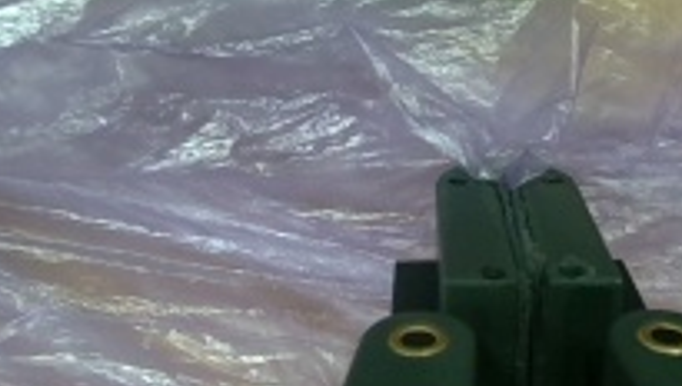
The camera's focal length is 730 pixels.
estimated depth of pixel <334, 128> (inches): 6
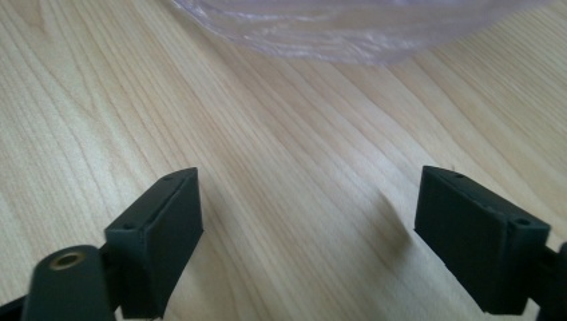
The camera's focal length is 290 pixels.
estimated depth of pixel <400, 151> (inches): 5
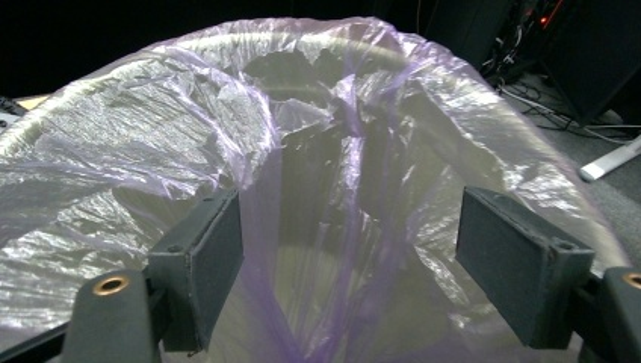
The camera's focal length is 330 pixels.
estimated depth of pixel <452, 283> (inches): 5
